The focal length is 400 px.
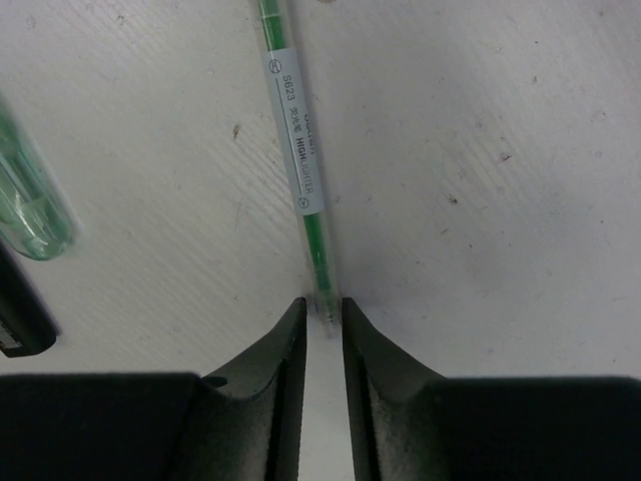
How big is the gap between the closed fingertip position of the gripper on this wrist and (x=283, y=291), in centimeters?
1.6

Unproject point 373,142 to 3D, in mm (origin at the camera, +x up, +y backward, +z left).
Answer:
(32, -122, -14)

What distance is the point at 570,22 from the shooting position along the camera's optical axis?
0.102m

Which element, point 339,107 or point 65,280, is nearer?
point 339,107

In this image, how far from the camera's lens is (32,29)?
0.117 metres

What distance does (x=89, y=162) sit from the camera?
13.5 cm

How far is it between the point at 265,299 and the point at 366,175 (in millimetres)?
63

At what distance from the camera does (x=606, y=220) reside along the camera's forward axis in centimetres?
12.6

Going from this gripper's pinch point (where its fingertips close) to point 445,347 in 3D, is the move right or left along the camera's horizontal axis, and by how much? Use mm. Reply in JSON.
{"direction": "right", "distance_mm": 48}

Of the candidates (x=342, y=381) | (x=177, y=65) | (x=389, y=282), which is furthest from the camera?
(x=342, y=381)

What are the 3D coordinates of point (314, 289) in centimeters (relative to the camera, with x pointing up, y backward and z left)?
(-1.6, -14.8, 0.5)

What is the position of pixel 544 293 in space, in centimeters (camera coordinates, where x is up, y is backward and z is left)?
(-1.7, -14.1, -7.8)

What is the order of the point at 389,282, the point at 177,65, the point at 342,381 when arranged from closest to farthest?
1. the point at 177,65
2. the point at 389,282
3. the point at 342,381

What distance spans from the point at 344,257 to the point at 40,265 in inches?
4.88

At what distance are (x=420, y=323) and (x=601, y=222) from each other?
0.070m

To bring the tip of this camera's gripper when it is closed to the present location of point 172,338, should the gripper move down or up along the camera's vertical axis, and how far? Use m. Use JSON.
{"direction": "down", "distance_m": 0.022}

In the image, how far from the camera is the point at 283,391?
0.073 metres

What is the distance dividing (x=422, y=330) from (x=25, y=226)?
15.1 centimetres

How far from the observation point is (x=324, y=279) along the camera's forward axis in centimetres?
14.3

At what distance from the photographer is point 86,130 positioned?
0.130 meters

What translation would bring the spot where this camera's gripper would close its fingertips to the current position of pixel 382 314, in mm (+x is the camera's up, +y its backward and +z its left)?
(-8, -3, -22)

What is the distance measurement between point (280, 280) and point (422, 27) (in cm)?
9.5

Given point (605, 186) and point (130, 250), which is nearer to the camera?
point (605, 186)

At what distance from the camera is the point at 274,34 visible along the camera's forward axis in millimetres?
110

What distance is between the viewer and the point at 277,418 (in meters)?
0.063

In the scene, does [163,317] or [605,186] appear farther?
[163,317]

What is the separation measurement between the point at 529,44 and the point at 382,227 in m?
0.067
